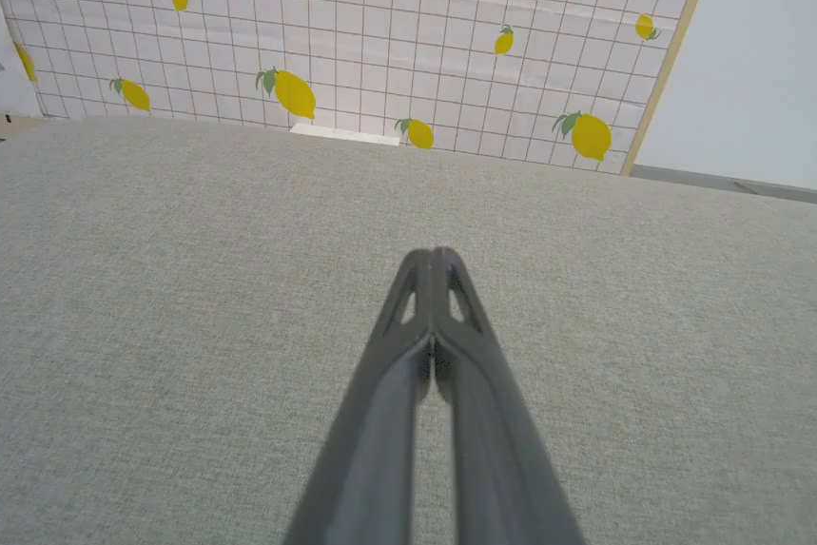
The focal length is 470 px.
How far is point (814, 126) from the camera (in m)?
1.055
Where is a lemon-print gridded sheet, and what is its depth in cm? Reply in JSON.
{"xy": [484, 31], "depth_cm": 84.1}
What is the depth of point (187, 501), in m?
0.171
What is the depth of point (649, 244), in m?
0.334
